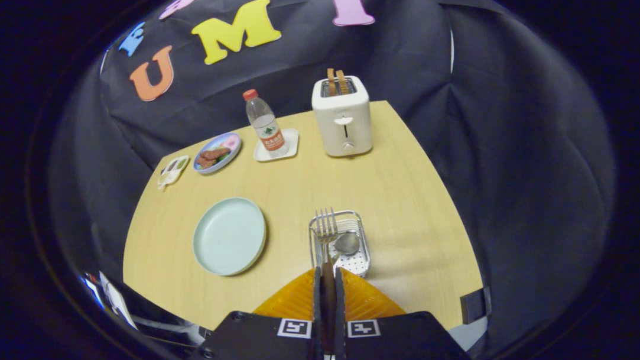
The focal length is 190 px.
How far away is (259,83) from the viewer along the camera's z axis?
663 mm

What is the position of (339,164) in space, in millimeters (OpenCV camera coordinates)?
(48, -45, 466)

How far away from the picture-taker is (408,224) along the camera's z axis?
311 mm

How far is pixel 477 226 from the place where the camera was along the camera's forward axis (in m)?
0.666

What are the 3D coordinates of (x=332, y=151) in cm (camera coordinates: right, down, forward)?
(2.9, -8.0, 45.4)

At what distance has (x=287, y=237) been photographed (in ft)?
1.163

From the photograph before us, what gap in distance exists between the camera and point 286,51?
1.836ft

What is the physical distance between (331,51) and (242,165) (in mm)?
584

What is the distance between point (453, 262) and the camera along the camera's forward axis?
0.231 metres

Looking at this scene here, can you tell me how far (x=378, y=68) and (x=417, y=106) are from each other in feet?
0.863

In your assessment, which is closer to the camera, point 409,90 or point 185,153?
point 409,90

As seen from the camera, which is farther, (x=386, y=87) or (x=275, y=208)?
(x=386, y=87)

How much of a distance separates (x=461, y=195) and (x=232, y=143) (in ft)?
3.561

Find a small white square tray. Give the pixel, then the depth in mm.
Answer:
[289, 145], 550 mm

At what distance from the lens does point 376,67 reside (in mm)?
604

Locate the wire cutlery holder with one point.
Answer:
(340, 243)

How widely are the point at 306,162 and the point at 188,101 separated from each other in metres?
0.734

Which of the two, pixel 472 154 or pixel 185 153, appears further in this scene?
pixel 185 153

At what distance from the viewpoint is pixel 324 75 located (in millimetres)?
650
